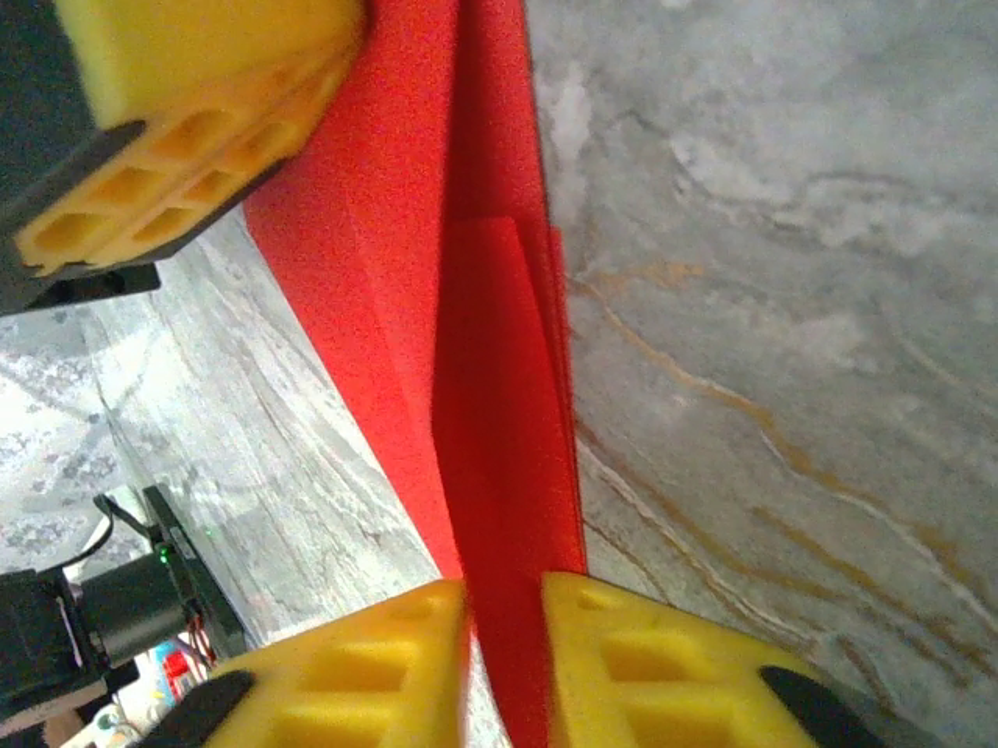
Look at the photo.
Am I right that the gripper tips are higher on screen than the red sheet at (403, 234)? no
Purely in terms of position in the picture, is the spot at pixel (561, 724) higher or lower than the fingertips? lower
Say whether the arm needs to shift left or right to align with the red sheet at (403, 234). left
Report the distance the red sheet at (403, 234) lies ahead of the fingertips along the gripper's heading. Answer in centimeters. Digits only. 3
